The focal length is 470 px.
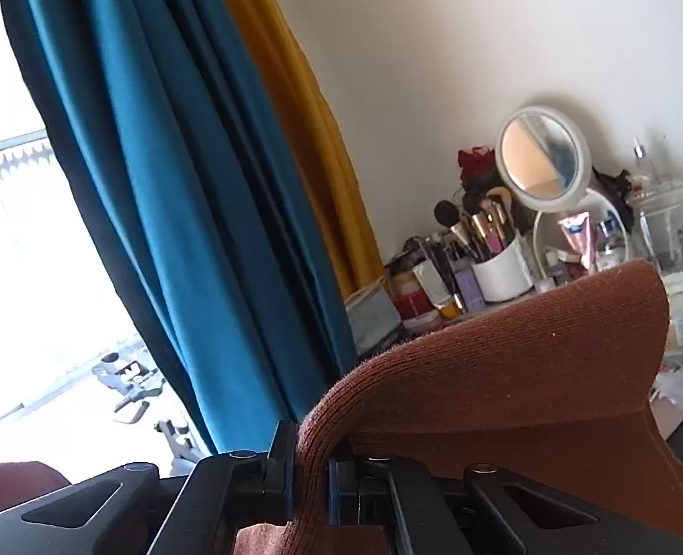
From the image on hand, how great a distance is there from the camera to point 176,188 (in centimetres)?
75.5

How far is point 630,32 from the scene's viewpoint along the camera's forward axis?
2.474 feet

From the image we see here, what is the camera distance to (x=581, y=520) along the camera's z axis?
0.07 m

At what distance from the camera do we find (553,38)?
845mm

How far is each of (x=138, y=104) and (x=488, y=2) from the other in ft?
2.41

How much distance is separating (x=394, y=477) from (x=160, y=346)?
82.6cm

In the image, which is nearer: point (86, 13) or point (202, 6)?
point (86, 13)

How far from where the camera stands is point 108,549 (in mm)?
57

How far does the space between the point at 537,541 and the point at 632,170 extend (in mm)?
1016

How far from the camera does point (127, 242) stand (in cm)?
76.4

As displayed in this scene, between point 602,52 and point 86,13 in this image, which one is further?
point 602,52

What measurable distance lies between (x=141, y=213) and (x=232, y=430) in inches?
16.70

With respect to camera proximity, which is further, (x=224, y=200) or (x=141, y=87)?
(x=224, y=200)

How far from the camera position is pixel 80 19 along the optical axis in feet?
2.28

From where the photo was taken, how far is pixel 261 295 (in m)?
0.85

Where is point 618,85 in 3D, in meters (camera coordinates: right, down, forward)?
(0.569, -0.404, 0.810)

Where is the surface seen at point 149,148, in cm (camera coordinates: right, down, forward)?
(-31.4, -21.8, 73.2)

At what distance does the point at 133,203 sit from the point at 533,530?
822mm

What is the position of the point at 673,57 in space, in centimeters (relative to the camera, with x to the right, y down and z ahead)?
(67.3, -46.0, 72.4)

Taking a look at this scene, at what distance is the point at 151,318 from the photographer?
0.82m

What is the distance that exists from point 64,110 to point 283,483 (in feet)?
2.77
